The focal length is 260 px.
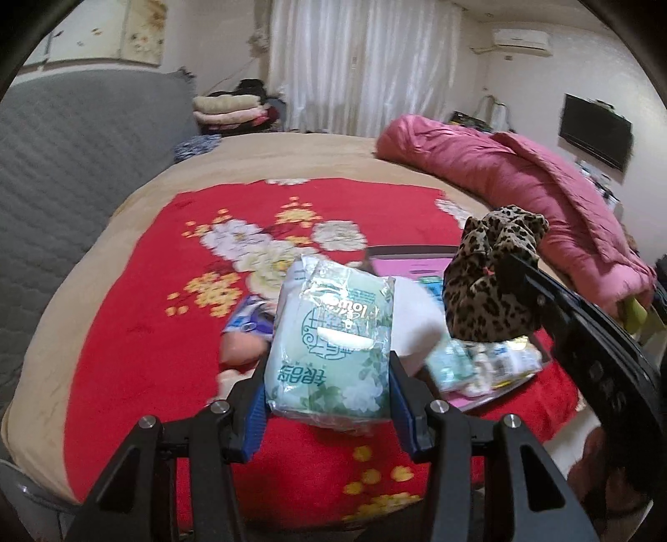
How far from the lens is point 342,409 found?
92mm

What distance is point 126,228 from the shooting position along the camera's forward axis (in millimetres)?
510

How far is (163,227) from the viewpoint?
0.497 meters

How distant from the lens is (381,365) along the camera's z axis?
10.4cm

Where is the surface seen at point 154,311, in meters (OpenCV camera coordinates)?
(-0.268, 0.030, 0.322)

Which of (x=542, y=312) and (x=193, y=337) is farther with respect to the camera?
(x=193, y=337)

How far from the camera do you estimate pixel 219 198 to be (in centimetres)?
60.6

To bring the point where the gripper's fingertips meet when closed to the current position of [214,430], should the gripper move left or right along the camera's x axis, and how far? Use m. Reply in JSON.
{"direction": "left", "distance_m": 0.036}

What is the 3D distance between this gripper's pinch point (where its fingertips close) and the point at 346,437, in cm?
15.9

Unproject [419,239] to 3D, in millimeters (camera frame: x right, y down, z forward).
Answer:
(204, -119, 556)

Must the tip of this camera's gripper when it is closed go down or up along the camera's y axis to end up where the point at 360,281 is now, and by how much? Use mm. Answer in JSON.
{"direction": "up", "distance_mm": 39}

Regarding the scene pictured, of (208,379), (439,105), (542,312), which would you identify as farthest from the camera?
(439,105)

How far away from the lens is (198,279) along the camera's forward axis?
38.5cm

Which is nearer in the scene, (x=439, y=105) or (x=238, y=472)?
(x=238, y=472)

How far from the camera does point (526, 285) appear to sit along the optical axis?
0.327ft

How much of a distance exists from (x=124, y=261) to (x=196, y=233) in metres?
0.179

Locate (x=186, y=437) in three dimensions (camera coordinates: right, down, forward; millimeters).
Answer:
(-47, 48, 63)

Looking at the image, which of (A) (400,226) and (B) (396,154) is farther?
(B) (396,154)

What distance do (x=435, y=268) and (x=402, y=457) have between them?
348mm

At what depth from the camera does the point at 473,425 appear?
0.068 meters

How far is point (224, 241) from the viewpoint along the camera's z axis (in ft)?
1.583

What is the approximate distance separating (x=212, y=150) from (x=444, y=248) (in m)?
1.281

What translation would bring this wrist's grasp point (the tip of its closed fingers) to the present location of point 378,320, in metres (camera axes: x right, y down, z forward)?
(0.022, -0.022, -0.016)

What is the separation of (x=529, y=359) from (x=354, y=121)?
9.823ft

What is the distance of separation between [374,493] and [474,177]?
42.42 inches

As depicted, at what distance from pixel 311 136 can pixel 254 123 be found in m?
0.497

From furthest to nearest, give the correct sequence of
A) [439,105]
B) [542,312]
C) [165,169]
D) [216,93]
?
[439,105], [216,93], [165,169], [542,312]
